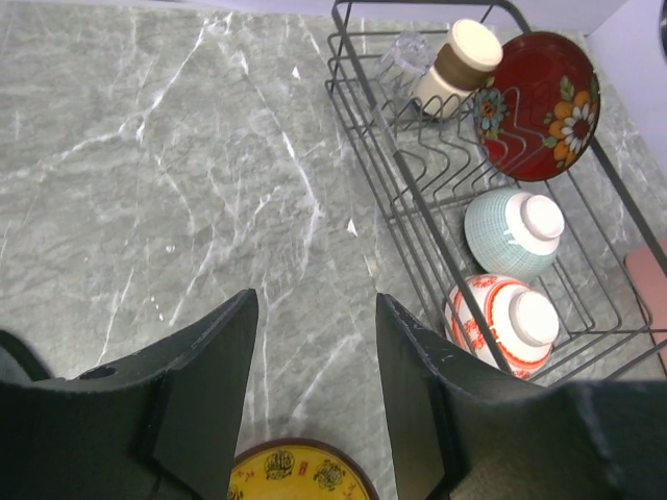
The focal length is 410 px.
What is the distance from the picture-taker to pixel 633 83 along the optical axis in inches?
28.21

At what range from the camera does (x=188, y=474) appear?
0.08 m

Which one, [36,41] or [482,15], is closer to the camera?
[36,41]

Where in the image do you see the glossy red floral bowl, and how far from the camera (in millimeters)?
(537,117), 448 millimeters

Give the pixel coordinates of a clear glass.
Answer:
(409, 54)

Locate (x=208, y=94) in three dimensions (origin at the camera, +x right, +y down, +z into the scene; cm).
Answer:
(-12.7, -16.4, 42.0)

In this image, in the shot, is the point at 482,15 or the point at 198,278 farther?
the point at 482,15

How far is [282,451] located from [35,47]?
41.8 cm

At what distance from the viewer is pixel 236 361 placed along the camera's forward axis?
0.12 metres

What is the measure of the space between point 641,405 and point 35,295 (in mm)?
372

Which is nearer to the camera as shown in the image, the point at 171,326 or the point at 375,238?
the point at 171,326

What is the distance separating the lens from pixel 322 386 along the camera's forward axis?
1.178 feet

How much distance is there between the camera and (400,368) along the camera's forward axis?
0.323 ft

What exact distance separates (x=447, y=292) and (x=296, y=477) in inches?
9.36

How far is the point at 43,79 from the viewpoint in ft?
1.20

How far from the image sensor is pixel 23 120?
347 millimetres

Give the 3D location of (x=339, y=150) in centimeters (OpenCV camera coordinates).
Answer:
(0.8, -11.3, 45.4)

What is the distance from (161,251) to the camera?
1.149ft

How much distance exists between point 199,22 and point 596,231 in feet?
1.88
